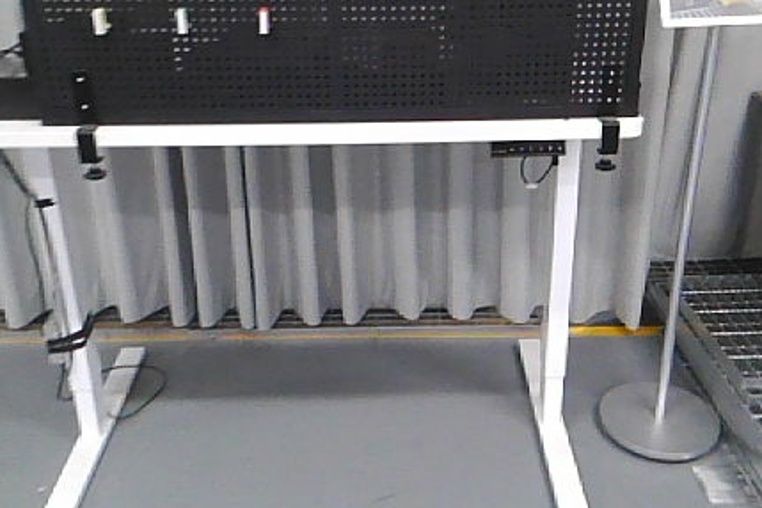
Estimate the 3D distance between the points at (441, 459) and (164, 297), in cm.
100.4
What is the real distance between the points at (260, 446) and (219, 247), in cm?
57.4
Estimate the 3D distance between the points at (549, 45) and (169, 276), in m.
1.43
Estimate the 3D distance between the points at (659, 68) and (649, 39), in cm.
7.5
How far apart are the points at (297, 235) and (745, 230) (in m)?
1.31
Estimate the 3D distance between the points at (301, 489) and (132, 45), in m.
1.01
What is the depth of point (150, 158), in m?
2.33
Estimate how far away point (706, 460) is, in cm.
197.4
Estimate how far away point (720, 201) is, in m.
2.47
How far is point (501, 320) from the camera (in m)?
2.50
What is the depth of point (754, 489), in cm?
188.5
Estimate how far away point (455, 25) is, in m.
1.41
